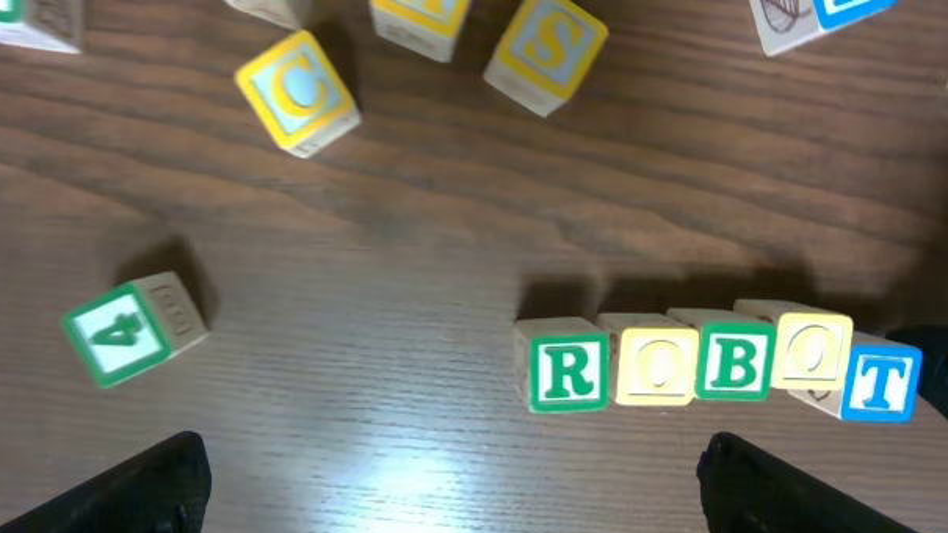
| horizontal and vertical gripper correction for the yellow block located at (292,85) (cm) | 5.2 to the left, 5.7 up |
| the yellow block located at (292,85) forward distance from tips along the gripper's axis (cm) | 11.1 |
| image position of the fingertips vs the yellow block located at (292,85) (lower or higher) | lower |
